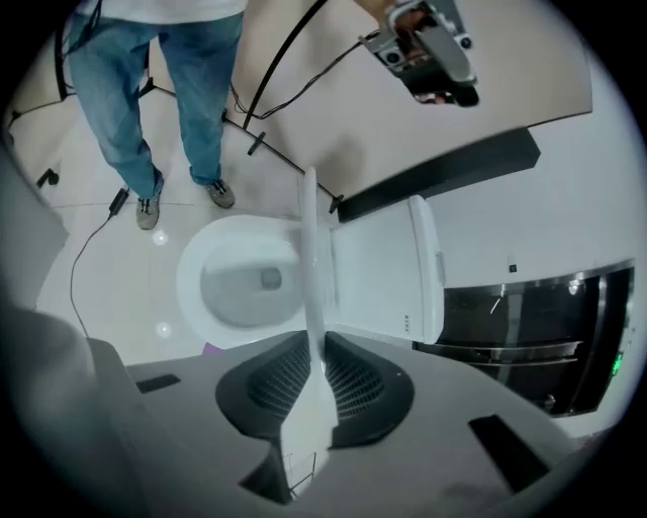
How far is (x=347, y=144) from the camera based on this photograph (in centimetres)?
71.7

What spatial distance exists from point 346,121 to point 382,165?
333 mm

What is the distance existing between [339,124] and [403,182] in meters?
0.49

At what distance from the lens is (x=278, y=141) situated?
79.9 cm

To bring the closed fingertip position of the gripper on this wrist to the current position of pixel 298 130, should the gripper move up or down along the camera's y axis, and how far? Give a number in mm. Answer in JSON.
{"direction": "up", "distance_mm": 741}

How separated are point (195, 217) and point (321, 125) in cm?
77.6

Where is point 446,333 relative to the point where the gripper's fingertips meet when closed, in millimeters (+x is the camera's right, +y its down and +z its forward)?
(1763, 1015, 1492)

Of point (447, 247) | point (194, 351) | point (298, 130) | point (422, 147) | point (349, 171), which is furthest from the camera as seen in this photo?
point (447, 247)

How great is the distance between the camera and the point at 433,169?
654 mm

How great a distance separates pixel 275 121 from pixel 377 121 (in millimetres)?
544

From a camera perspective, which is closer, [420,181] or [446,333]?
[420,181]

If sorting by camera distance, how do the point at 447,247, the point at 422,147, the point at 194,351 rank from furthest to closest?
the point at 447,247, the point at 422,147, the point at 194,351

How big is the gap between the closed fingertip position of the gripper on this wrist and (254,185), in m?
0.97

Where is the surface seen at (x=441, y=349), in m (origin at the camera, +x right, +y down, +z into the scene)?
(1.728, 1.323, 1.601)

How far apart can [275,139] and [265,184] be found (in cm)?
29.7

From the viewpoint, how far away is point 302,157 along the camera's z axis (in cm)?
88.3

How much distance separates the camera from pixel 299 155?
34.39 inches

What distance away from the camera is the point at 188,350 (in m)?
0.48

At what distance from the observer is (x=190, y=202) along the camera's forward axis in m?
0.59

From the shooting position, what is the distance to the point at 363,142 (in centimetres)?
68.0

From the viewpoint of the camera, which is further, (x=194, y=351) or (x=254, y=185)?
(x=254, y=185)

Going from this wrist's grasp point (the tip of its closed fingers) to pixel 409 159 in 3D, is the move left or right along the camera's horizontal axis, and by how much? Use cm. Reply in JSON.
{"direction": "right", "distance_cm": 51.2}

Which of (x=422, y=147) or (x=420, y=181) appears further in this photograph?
(x=420, y=181)

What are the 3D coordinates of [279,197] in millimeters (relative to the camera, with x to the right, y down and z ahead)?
(-262, -388, 968)

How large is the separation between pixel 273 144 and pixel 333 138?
413 millimetres

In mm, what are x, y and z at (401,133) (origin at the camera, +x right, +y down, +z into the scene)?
(404, -597, 567)

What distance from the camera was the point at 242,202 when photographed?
2.569 ft
